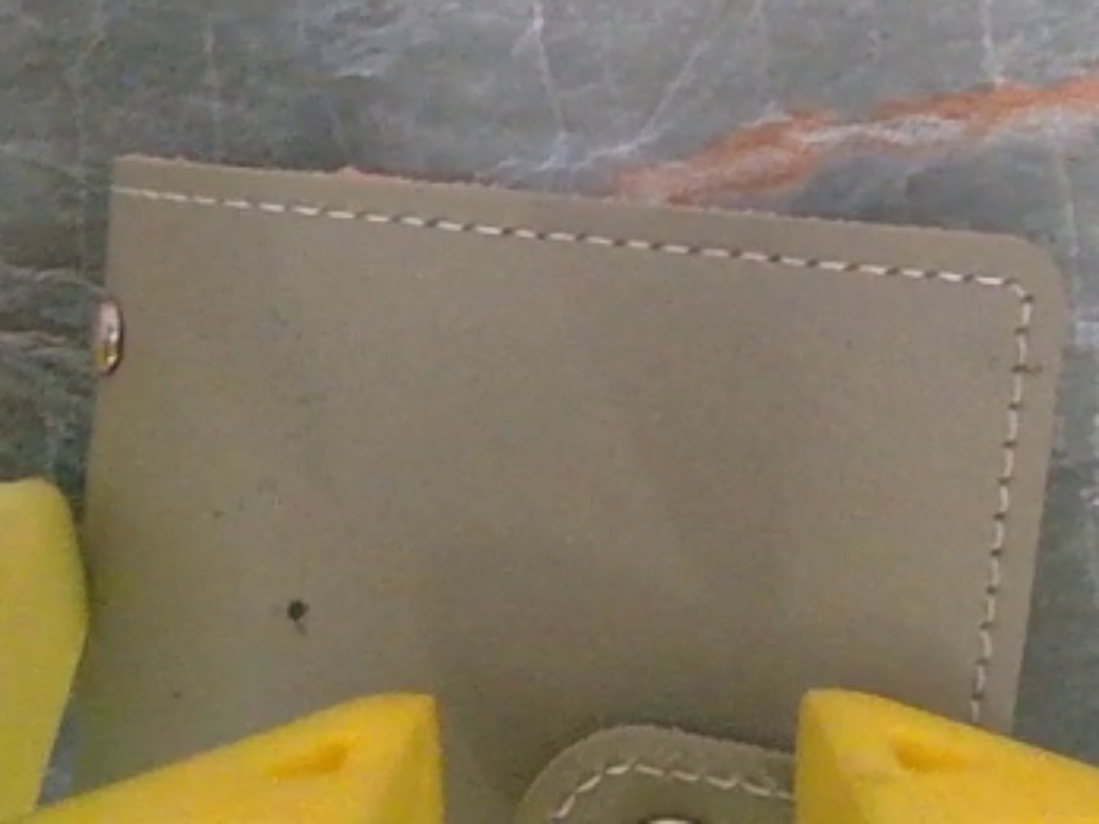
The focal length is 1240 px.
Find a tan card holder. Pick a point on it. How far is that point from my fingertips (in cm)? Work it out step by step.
Where the fingertips would meet: pixel (617, 747), depth: about 9.3 cm
Tan card holder: pixel (604, 475), depth: about 9.9 cm
Forward = object depth - fingertip depth = 9.9 - 9.3 = 0.6 cm
Right of the fingertips: about -0.1 cm
Down from the fingertips: about -2.0 cm
Distance = sqrt(forward^2 + right^2 + down^2) = sqrt(0.6^2 + (-0.1)^2 + (-2.0)^2) = 2.1 cm
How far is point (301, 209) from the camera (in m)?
0.103
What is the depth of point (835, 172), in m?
0.107
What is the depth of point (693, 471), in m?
0.098
